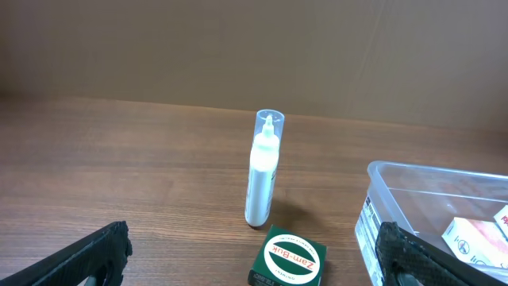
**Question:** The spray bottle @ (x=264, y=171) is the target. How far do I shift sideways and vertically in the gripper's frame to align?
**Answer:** right 1.1 cm / down 7.3 cm

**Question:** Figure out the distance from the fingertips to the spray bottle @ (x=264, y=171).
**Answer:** 17.6 cm

